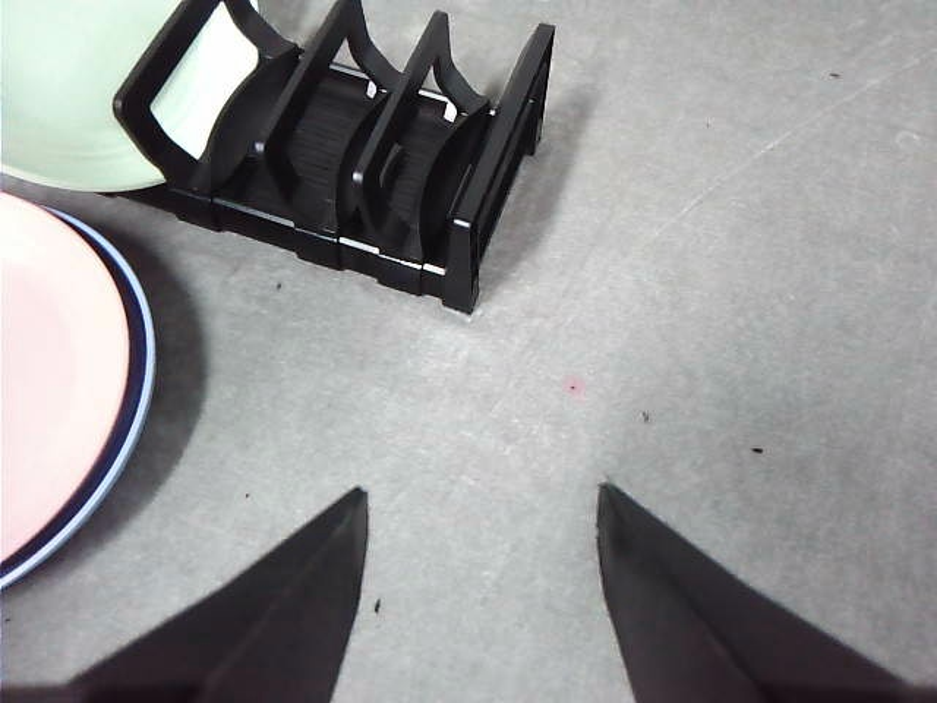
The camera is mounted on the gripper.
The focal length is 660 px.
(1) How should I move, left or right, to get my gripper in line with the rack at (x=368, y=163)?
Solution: Left
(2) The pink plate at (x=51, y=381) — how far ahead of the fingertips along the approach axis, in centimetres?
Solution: 18.7 centimetres
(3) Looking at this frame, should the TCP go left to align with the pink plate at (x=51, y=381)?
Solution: Yes
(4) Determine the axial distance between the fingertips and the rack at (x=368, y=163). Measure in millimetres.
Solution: 180 millimetres
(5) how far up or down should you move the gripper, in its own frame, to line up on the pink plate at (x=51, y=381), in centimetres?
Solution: Down: 5.7 centimetres
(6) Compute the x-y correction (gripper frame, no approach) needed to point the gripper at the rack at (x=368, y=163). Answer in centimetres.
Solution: Left: 4.7 centimetres; up: 4.5 centimetres
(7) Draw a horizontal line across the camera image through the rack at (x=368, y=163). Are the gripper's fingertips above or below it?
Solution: Below
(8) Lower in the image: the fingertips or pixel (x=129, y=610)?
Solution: Pixel (x=129, y=610)
